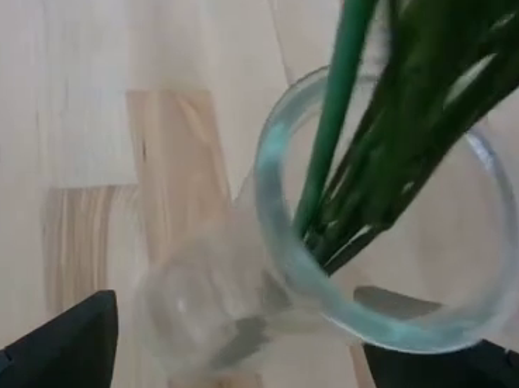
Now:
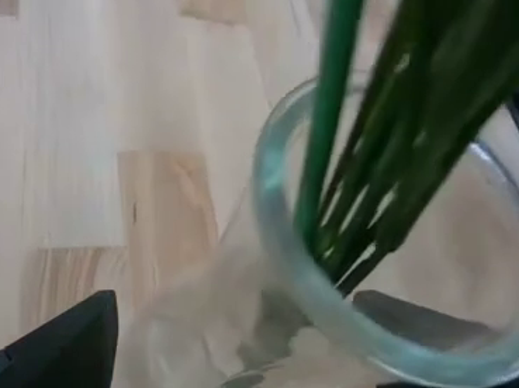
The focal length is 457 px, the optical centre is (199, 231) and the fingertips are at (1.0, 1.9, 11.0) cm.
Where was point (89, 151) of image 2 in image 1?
[98, 91]
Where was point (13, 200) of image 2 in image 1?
[29, 141]
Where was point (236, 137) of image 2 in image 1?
[244, 73]
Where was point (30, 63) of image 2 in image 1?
[36, 2]
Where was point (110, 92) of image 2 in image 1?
[116, 31]
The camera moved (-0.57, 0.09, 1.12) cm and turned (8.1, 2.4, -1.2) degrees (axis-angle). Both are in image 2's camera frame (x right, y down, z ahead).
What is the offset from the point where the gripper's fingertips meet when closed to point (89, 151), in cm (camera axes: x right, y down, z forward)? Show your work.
Same point in image 1: (98, 91)
Lens distortion: small
Corrected for the turn = (98, 91) rotated by (-8.1, -2.4, 1.2) degrees = (84, 156)
Disparity in x = 84 − 89 = -5 px, too small to triangulate
Depth ≈ 23.8 cm
Right of the camera = (x − centre x) × depth ÷ focal length = (89 − 199) × 23.8 ÷ 457 = -5.7 cm
Down from the camera = (y − centre y) × depth ÷ focal length = (151 − 231) × 23.8 ÷ 457 = -4.2 cm
From the fingertips = (right, down, depth) − fingertips = (-5.7, -4.2, 23.8) − (1.0, 1.9, 11.0) = (-6.7, -6.1, 12.8) cm
Between the fingers? no
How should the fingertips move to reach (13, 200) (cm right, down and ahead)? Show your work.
Same point in image 1: (29, 141)
Lens distortion: small
Corrected for the turn = (29, 141) rotated by (-8.1, -2.4, 1.2) degrees = (11, 202)
Disparity in x = 11 − 13 = -2 px, too small to triangulate
Depth ≈ 21.3 cm
Right of the camera = (x − centre x) × depth ÷ focal length = (13 − 199) × 21.3 ÷ 457 = -8.7 cm
Down from the camera = (y − centre y) × depth ÷ focal length = (200 − 231) × 21.3 ÷ 457 = -1.4 cm
From the fingertips = (right, down, depth) − fingertips = (-8.7, -1.4, 21.3) − (1.0, 1.9, 11.0) = (-9.7, -3.3, 10.3) cm
Between the fingers? no
